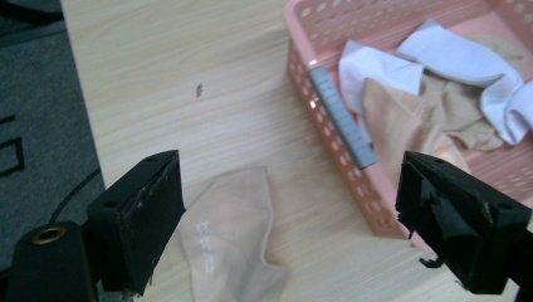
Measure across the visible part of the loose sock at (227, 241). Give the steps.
Real size: about 7.6 cm
Edge pixels: (185, 251), (269, 232)
Apparent size = sqrt((269 - 185)^2 + (251 - 232)^2) = 86 px
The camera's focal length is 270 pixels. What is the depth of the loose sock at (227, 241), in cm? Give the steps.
Distance from the camera = focal length * real size / apparent size = 270 * 7.6 / 86 = 23.9 cm
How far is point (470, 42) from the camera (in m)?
0.297
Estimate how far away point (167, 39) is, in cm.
30.2
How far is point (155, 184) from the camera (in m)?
0.077
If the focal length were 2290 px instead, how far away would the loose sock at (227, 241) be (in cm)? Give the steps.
Distance from the camera = focal length * real size / apparent size = 2290 * 7.6 / 86 = 202.4 cm
